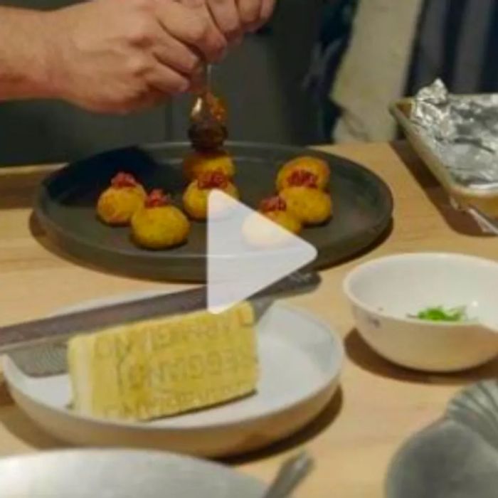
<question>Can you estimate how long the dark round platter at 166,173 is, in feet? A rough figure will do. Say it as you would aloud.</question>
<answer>one foot</answer>
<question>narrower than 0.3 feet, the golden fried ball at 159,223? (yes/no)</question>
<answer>yes</answer>
